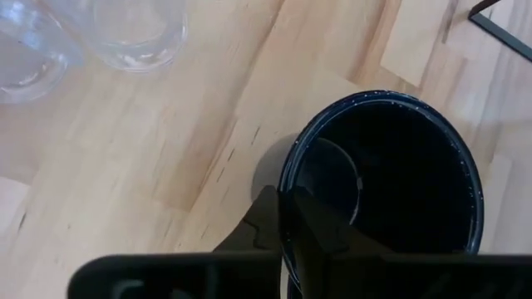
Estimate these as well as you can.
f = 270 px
How deep is the black mug @ <391, 183> relative to the fingertips, in the gripper's pointing direction?

4 cm.

Estimate how far the black mug @ <391, 183> sits to the left or right of the gripper tips.

Right: 6 cm.

